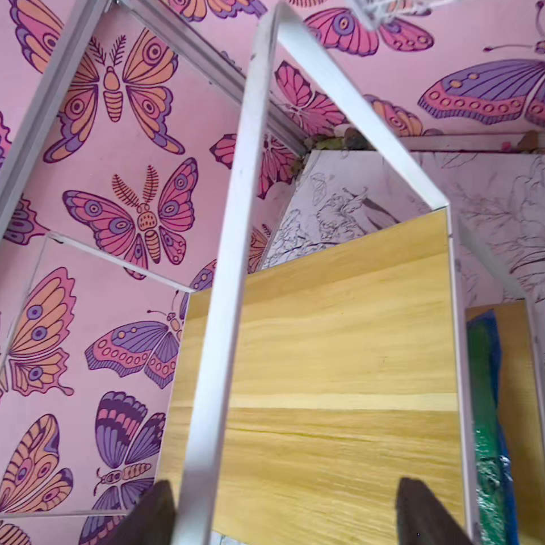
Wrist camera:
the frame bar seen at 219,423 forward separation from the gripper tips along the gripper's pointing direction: 0.8 centimeters
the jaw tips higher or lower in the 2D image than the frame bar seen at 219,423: lower
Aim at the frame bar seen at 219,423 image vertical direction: up
